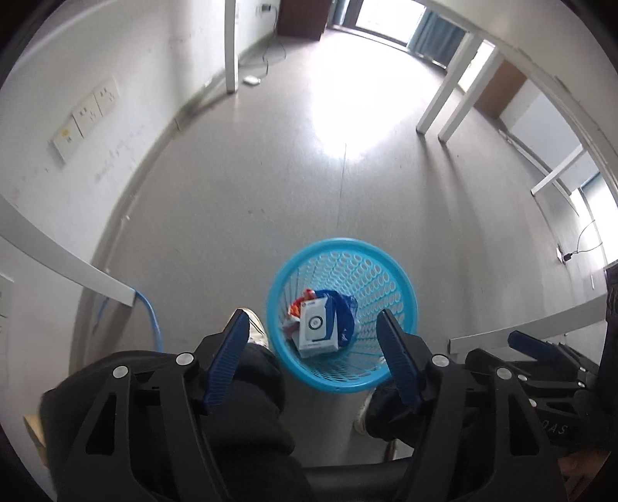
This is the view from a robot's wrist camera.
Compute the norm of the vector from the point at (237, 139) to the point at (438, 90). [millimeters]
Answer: 962 mm
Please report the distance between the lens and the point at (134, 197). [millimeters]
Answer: 629 mm
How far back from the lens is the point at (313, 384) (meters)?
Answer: 0.325 m
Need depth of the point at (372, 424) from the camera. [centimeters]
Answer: 41.5 cm
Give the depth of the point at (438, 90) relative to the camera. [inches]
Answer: 32.0 in
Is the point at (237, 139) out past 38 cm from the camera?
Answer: yes
